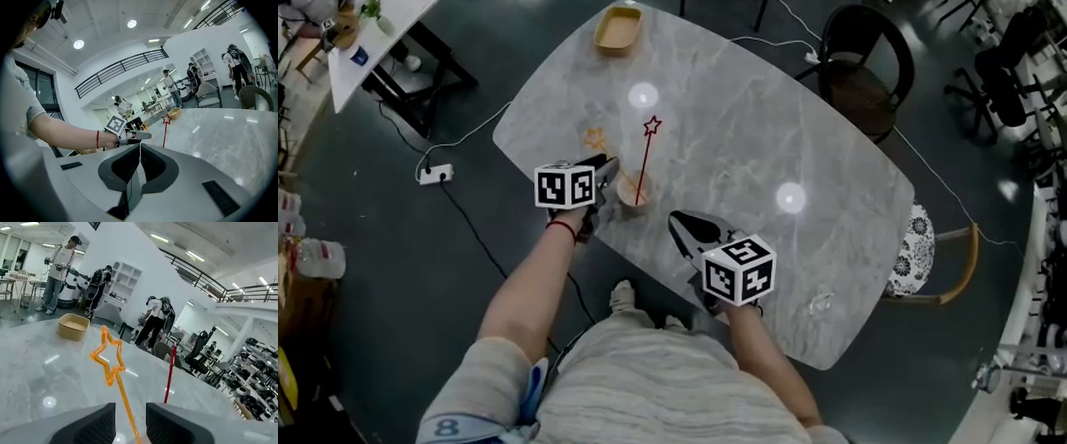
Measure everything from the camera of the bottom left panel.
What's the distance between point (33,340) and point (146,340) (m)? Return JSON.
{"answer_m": 2.55}
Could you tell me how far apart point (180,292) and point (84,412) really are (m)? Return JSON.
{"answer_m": 4.07}
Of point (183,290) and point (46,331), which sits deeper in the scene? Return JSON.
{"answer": "point (183,290)"}
